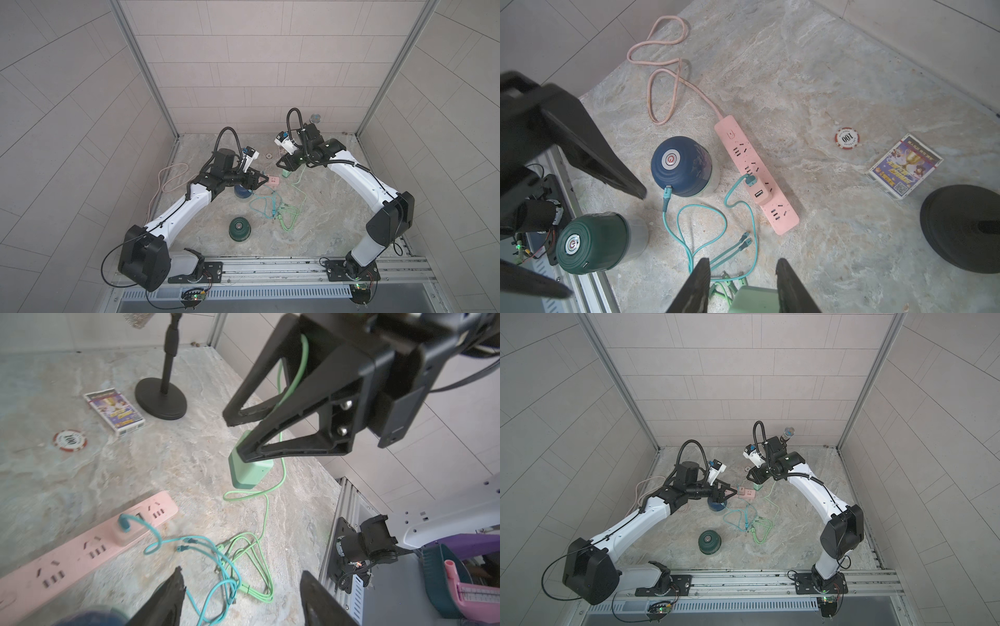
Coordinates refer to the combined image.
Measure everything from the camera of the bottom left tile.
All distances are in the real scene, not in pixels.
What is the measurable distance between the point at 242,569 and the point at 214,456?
236mm

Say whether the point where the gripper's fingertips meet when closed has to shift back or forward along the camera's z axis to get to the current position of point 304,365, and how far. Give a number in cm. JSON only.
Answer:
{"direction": "forward", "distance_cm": 2.9}

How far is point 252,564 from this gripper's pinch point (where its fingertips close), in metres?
0.269

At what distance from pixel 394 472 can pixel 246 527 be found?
1.956ft

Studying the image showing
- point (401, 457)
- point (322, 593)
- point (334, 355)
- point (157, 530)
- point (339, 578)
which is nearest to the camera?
point (322, 593)

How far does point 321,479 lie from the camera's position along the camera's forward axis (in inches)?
23.83

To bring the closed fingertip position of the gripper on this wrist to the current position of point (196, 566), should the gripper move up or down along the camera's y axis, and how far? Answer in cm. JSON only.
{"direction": "down", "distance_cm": 8.8}

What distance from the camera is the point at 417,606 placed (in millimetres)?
530

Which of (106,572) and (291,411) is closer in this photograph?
(291,411)

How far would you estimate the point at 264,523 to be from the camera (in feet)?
1.305

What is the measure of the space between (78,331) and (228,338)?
1.534 ft

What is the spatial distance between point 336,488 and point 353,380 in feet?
2.018

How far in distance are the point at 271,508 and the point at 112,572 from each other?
31.7 cm

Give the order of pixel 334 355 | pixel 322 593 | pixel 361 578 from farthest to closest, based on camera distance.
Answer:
pixel 361 578 > pixel 334 355 > pixel 322 593

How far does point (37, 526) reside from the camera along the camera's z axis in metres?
0.222

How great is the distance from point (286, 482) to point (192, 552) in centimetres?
31.3

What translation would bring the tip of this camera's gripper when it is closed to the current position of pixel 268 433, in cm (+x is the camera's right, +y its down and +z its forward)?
(1.9, -8.0, 3.0)

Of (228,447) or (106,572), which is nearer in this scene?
(106,572)

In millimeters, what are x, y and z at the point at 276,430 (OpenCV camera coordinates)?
(23, -31, 122)

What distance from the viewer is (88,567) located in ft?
0.681

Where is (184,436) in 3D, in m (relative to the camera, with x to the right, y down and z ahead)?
(-0.136, -0.087, 0.402)

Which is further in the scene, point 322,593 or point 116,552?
point 116,552

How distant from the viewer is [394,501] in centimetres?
65.8

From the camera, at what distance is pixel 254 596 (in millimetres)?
306

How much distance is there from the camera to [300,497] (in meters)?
0.505

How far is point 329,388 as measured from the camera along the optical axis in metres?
0.096

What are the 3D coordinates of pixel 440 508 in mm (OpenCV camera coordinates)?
(351, 52, 308)
